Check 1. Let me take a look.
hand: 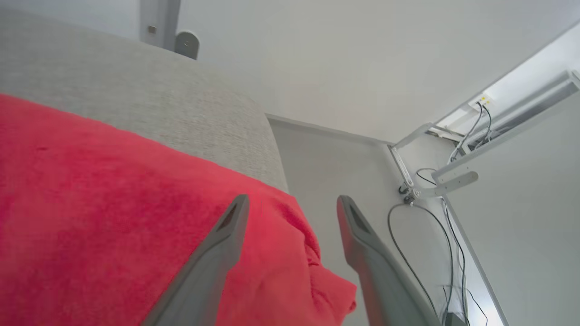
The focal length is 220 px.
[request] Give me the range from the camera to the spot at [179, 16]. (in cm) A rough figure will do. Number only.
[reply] 39
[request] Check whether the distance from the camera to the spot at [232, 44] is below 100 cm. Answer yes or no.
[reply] yes
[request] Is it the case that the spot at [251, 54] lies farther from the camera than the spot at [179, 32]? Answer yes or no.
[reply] yes
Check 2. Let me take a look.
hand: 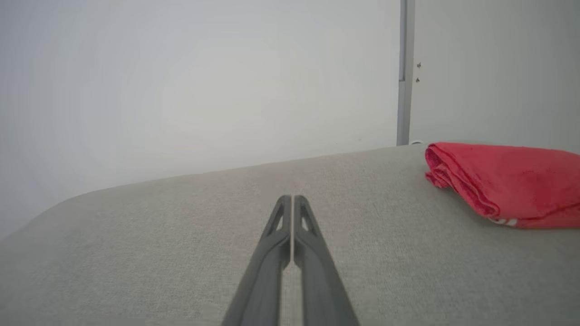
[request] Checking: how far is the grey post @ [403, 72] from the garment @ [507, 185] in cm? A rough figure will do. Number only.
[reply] 42
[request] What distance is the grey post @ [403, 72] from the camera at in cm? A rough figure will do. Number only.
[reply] 56
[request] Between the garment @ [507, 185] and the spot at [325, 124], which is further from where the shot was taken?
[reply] spot at [325, 124]
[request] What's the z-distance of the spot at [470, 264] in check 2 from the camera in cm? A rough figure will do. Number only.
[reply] 20
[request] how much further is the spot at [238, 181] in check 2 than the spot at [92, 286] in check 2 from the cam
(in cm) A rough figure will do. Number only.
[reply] 15
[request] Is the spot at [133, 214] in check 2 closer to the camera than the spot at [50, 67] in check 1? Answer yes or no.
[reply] no
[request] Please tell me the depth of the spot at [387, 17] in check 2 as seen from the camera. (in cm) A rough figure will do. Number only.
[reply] 50
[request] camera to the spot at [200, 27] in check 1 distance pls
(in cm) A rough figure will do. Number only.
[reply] 41
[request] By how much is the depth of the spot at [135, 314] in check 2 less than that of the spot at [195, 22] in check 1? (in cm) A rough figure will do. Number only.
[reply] 17
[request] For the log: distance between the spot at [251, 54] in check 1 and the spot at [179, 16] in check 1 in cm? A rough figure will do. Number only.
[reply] 15
